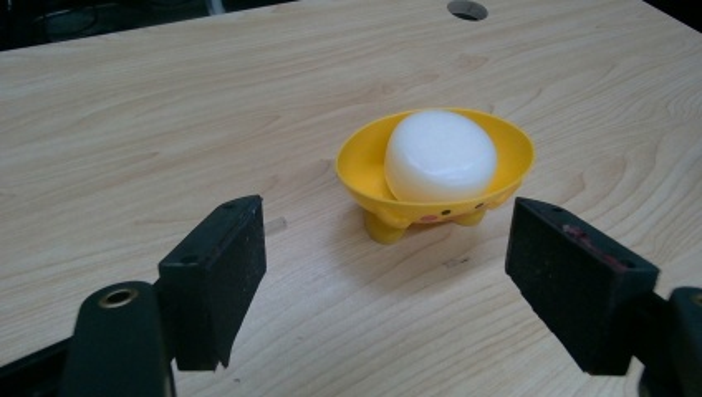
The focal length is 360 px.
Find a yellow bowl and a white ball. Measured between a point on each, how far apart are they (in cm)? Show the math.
Yellow bowl: pixel (393, 214), depth ~ 20.4 cm
White ball: pixel (439, 154), depth ~ 20.4 cm
Difference in the image plane ~ 4.3 cm
Depth difference = 20.4 - 20.4 = 0.0 cm
Total distance = sqrt(difference in the image plane**2 + depth difference**2) = sqrt(4.3**2 + 0.0**2) = 4.3 cm
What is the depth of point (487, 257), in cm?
24.2
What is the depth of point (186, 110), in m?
0.300
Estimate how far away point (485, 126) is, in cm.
24.3
